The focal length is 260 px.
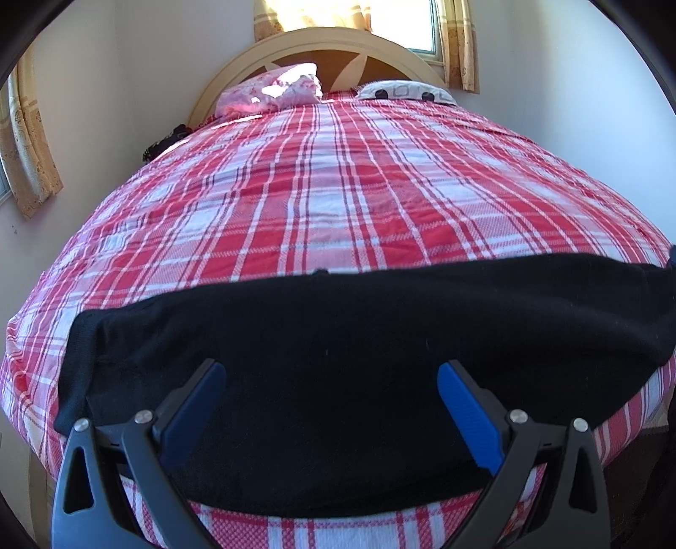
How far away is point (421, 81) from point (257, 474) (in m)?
2.022

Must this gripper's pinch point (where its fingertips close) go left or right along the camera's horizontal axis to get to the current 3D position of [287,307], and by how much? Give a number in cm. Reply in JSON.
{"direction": "left", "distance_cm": 2.7}

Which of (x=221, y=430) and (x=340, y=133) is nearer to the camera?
(x=221, y=430)

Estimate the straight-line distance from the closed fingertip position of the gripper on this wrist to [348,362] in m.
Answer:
0.014

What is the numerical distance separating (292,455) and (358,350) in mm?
67

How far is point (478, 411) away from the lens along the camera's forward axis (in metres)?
0.067

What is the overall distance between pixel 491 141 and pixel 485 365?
0.727 m

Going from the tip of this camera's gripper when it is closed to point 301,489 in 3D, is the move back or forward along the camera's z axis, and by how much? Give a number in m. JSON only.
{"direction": "back", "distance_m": 0.034}

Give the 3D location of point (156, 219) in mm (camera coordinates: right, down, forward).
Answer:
(-268, -106, 323)

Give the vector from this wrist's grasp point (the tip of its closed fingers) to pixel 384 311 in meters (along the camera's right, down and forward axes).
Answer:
(0.032, -0.021, 0.021)

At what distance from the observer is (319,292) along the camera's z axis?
0.164 meters

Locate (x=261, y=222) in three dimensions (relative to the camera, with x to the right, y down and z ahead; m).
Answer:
(-0.077, -0.074, 0.277)

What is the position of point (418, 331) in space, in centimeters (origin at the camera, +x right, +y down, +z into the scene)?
(5.0, 2.5, 14.1)

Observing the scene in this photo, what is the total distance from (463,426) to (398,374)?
56 millimetres

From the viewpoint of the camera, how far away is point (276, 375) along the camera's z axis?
137 millimetres

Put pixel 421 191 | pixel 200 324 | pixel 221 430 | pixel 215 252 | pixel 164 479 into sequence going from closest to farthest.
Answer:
pixel 164 479
pixel 221 430
pixel 200 324
pixel 215 252
pixel 421 191

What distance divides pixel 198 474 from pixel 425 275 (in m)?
0.186

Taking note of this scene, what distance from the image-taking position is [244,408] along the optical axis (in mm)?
126

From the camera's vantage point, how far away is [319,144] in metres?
0.452

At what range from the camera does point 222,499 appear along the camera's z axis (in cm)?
9.1

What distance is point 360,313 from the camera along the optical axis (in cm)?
15.2

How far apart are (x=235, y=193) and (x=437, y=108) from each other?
1142mm

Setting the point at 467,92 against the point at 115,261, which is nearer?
the point at 115,261

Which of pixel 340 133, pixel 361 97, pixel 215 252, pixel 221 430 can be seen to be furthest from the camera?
pixel 361 97

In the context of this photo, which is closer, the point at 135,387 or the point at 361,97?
the point at 135,387

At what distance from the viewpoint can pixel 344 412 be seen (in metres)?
0.122

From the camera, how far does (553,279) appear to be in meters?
0.148
